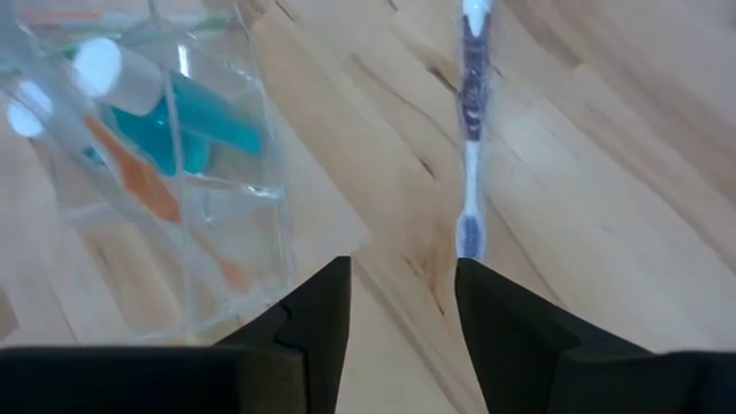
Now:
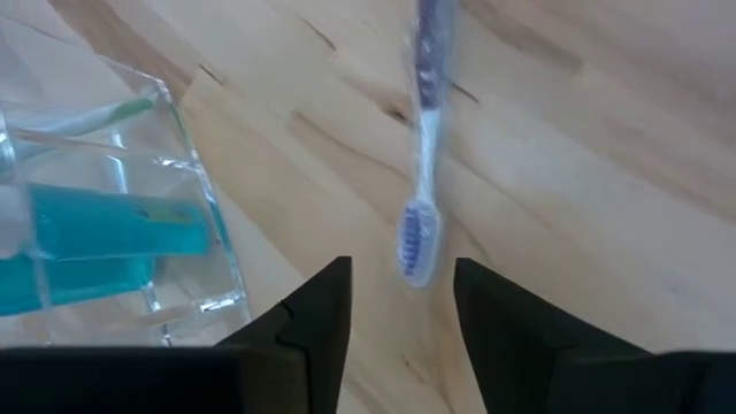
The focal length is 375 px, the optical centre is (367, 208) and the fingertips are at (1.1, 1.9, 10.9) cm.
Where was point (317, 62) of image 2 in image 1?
[378, 18]
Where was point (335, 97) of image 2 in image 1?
[388, 49]
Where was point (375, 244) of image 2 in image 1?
[402, 171]
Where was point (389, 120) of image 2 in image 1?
[430, 76]
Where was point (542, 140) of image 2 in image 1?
[544, 114]
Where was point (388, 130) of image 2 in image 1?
[427, 83]
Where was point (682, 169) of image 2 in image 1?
[635, 153]
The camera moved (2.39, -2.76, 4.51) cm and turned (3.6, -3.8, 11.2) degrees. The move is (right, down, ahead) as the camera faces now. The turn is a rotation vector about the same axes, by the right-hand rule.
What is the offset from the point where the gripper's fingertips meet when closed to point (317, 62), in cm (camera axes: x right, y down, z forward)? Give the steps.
Same point in image 1: (378, 18)
Lens distortion: small
With the camera's turn undone = (378, 18) rotated by (-3.6, 3.8, -11.2) degrees = (368, 45)
Disparity in x = 368 - 317 = 51 px
Pixels from centre = 368 - 367 = 1 px
Depth = (focal length * move right - pixels from centre * move ahead) / disparity = (375 * 2.39 - 1 * 4.51) / 51 = (896.25 - 4.51) / 51 = 891.74 / 51 = 17.5 cm
Right of the camera = (x - centre x) * depth / focal length = (317 - 367) * 17.5 / 375 = -2.3 cm
Down from the camera = (y - centre y) * depth / focal length = (62 - 208) * 17.5 / 375 = -6.8 cm
Offset = (right, down, depth) - fingertips = (-2.3, -6.8, 17.5) - (1.1, 1.9, 10.9) = (-3.4, -8.7, 6.6) cm
Would closing now pinch that exact spot? no
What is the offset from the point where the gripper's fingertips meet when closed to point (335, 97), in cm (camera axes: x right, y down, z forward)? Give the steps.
Same point in image 1: (388, 49)
Lens distortion: small
With the camera's turn undone = (388, 49) rotated by (-3.6, 3.8, -11.2) degrees = (384, 72)
Disparity in x = 384 - 335 = 49 px
Pixels from centre = 384 - 367 = 17 px
Depth = (focal length * move right - pixels from centre * move ahead) / disparity = (375 * 2.39 - 17 * 4.51) / 49 = (896.25 - 76.67) / 49 = 819.58 / 49 = 16.7 cm
Right of the camera = (x - centre x) * depth / focal length = (335 - 367) * 16.7 / 375 = -1.4 cm
Down from the camera = (y - centre y) * depth / focal length = (97 - 208) * 16.7 / 375 = -4.9 cm
Offset = (right, down, depth) - fingertips = (-1.4, -4.9, 16.7) - (1.1, 1.9, 10.9) = (-2.5, -6.8, 5.8) cm
Would closing now pinch that exact spot? no
